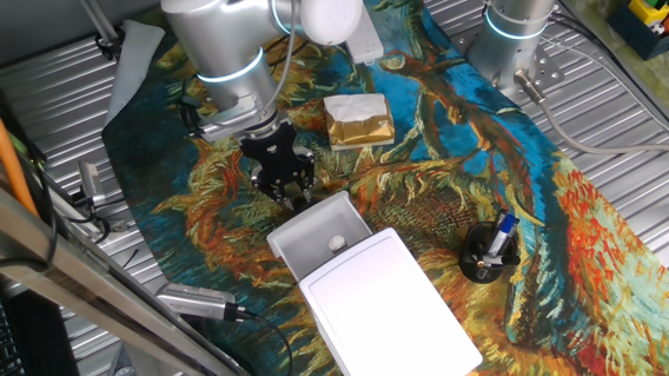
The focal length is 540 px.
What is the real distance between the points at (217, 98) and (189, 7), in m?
0.148
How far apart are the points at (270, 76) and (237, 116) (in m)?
0.078
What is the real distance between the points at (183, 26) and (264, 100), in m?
0.159
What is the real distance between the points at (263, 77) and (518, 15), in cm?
51.6
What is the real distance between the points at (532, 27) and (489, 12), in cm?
9.2
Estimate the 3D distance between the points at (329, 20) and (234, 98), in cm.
19.0
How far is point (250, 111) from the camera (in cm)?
80.5
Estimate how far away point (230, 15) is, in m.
0.713
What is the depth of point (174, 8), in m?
0.686
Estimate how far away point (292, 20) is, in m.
0.712
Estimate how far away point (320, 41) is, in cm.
71.7
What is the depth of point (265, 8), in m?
0.729
